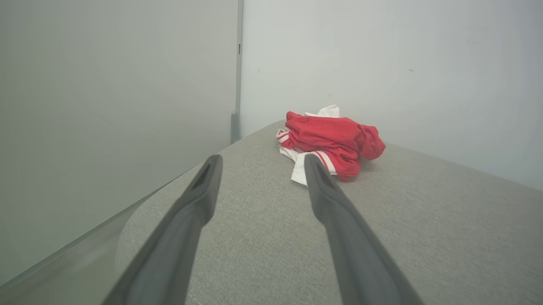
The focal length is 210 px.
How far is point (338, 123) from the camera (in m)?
0.339
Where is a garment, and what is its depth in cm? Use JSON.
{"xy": [331, 137], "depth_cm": 33.5}
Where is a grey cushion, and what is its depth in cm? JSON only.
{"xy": [453, 217], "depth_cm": 27.8}
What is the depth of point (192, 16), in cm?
60.1
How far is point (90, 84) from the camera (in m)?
0.439
